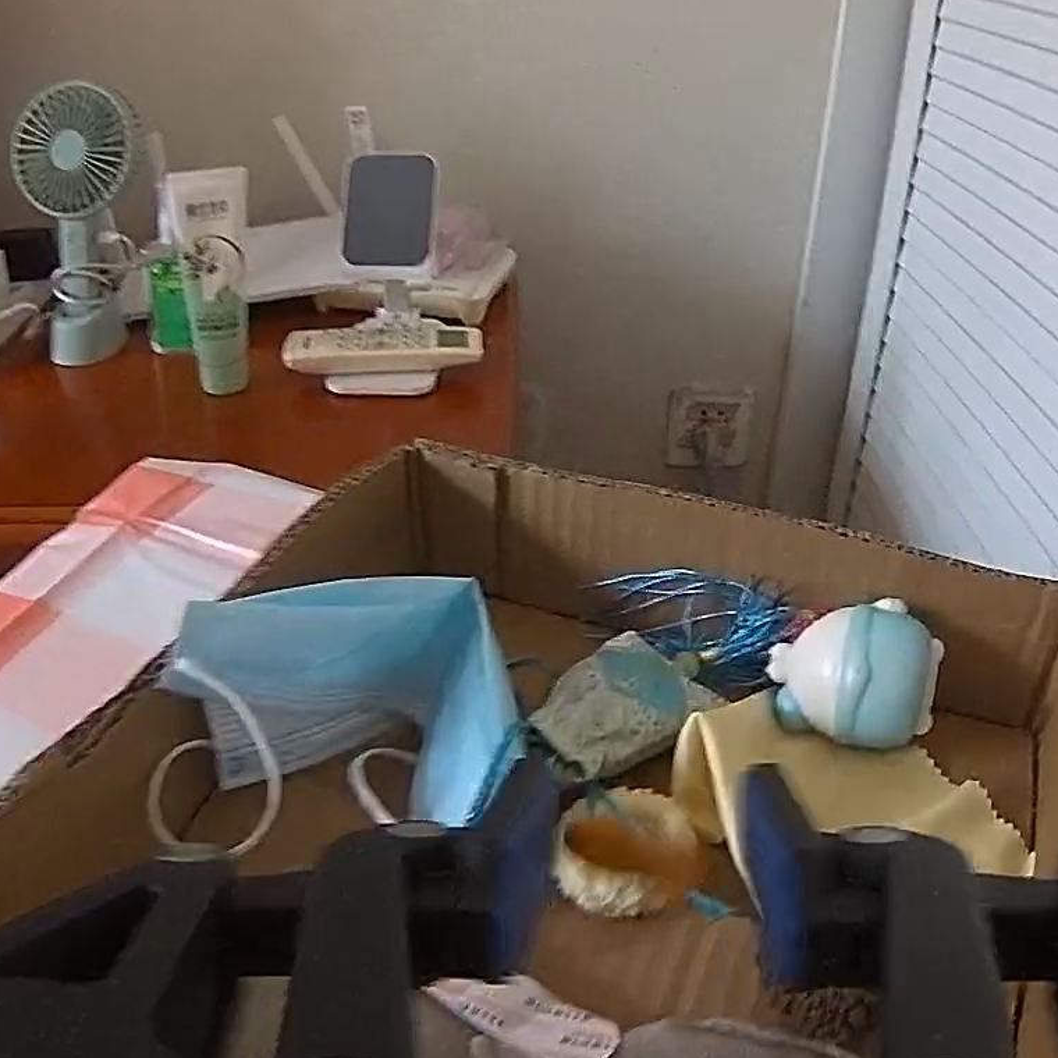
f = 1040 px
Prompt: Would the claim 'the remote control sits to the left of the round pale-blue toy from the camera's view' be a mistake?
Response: no

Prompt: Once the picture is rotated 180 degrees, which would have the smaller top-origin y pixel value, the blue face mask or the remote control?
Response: the blue face mask

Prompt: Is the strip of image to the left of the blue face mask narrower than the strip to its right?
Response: yes

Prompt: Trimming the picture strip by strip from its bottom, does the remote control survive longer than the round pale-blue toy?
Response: yes

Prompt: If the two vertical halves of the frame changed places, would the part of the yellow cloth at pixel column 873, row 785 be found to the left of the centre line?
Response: yes

